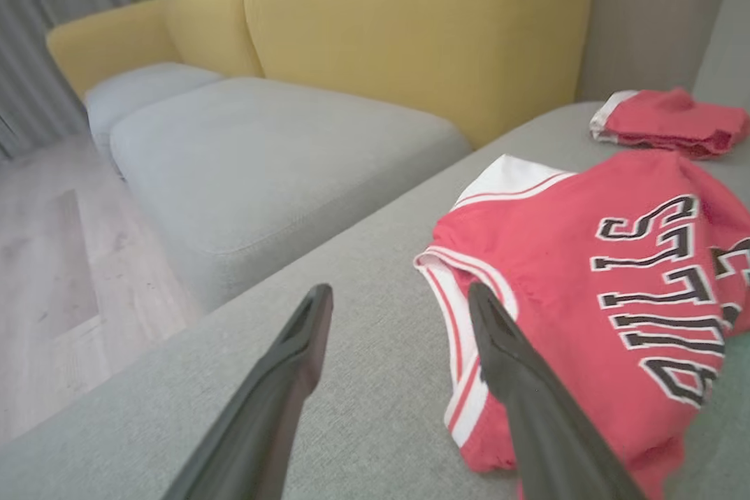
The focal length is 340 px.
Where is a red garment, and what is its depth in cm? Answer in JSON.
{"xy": [614, 250], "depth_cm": 23.9}
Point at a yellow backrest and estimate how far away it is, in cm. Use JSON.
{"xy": [469, 60], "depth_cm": 65.5}
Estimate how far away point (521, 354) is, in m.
0.08
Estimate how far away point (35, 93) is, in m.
2.34
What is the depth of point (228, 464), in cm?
5.4
